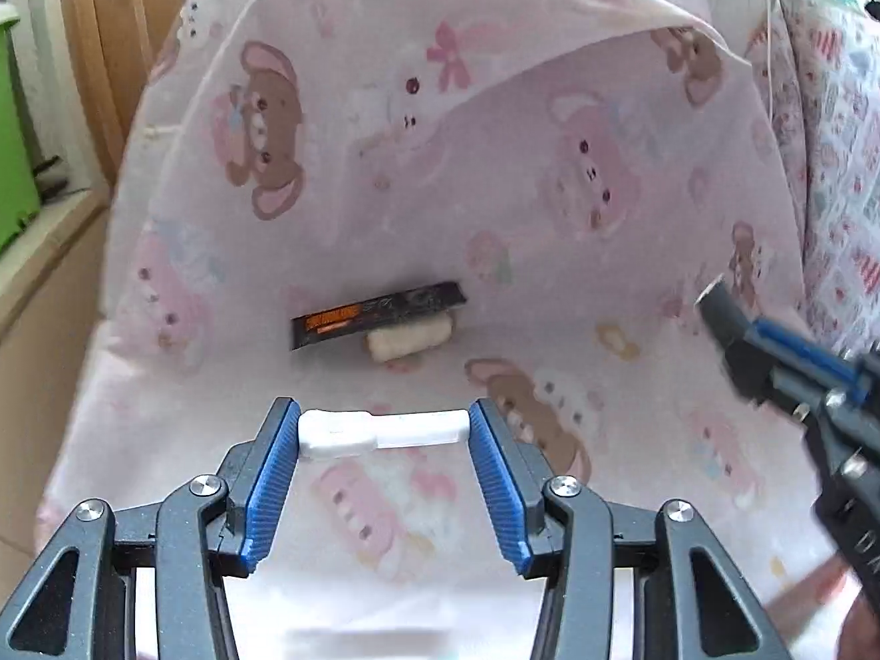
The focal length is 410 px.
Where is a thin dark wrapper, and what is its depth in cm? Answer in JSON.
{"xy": [401, 306], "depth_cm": 22.5}
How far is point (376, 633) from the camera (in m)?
0.126
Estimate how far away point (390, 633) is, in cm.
12.6
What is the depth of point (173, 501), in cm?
6.9
